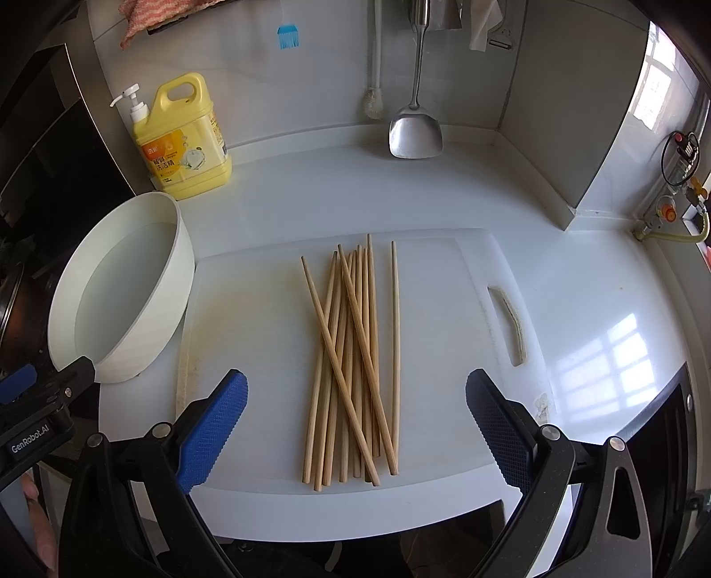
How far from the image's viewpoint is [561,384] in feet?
0.77

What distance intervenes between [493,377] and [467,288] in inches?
4.02

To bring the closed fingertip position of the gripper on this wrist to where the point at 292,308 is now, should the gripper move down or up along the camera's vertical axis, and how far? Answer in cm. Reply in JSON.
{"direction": "up", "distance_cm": 3.1}

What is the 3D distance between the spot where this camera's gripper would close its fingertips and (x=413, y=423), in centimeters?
12.6

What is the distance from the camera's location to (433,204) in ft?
1.20

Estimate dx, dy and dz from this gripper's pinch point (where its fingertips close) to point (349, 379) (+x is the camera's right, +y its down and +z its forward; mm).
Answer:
(-7, 30, 104)

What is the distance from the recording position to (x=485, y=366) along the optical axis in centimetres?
24.5

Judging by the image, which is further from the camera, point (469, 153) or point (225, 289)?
point (469, 153)

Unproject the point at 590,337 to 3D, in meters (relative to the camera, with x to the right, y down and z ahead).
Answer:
(0.307, 0.044, 0.260)

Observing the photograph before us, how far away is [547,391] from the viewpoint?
0.750 ft

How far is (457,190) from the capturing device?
0.39 metres

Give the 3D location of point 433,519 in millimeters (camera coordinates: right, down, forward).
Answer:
(68, 191, 179)

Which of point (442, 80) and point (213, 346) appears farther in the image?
point (442, 80)

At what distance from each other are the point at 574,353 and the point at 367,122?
1.635 feet

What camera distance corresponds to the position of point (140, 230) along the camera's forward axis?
33.6cm

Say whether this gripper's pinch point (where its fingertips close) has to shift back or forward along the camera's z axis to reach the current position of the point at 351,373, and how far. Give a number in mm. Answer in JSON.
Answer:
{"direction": "forward", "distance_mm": 108}

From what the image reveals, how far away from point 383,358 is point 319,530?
17.5 centimetres

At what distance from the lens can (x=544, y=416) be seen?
21.6 centimetres

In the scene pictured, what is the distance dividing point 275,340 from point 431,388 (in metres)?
0.16

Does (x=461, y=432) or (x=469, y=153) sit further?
(x=469, y=153)

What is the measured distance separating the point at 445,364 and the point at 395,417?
71 millimetres

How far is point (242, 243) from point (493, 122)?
54.6 cm

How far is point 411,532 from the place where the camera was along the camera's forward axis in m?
0.17

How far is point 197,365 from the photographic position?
24.9cm

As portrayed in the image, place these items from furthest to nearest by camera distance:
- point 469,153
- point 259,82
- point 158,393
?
point 469,153
point 259,82
point 158,393

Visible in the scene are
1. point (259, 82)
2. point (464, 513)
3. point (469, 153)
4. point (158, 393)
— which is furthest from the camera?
point (469, 153)

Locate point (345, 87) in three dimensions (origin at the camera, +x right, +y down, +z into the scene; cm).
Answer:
(-1.9, -37.0, 36.2)
